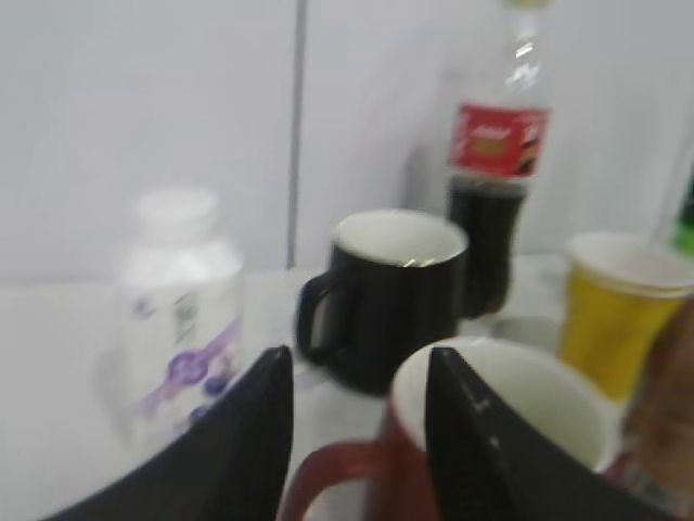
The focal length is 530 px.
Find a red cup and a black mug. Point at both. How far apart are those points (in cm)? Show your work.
Red cup: at (548, 393), depth: about 21.7 cm
Black mug: at (388, 290), depth: about 29.4 cm
Offset across the image: about 6.8 cm
Depth offset = 29.4 - 21.7 = 7.7 cm
Straight-line distance = sqrt(offset across the image^2 + depth offset^2) = sqrt(6.8^2 + 7.7^2) = 10.3 cm
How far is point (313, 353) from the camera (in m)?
0.301
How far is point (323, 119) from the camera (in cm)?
42.8
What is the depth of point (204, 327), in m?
0.250
